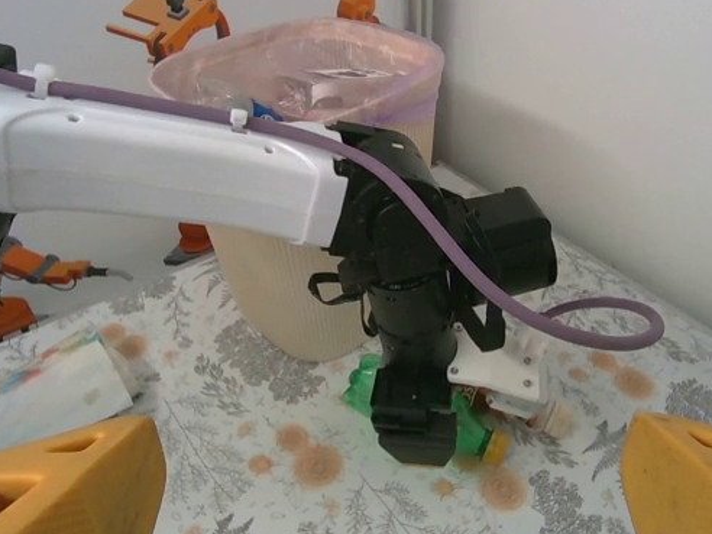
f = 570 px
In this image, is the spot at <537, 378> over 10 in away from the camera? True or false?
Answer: true
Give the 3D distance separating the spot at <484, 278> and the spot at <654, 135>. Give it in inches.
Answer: Close to 18.2 in.
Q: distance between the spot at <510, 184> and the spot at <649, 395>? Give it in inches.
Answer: Close to 17.0 in.
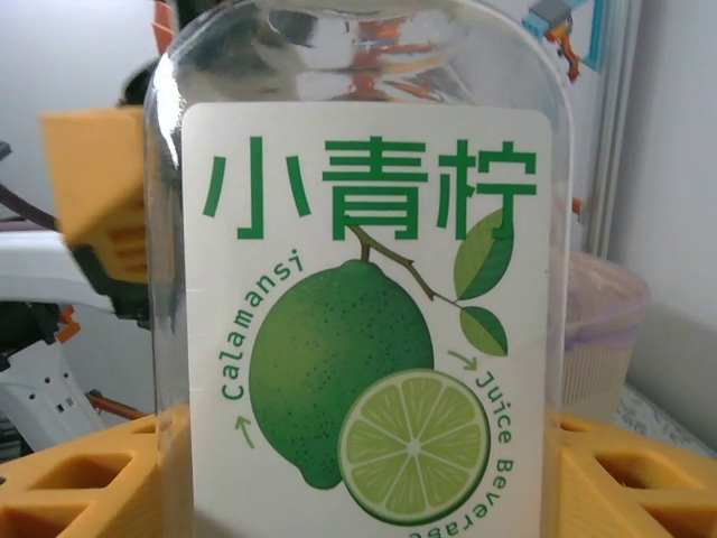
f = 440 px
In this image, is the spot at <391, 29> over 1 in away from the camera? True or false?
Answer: true
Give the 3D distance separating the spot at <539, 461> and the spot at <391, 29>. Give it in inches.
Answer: Close to 2.6 in.
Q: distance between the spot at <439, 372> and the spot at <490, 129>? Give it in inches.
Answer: Close to 1.4 in.
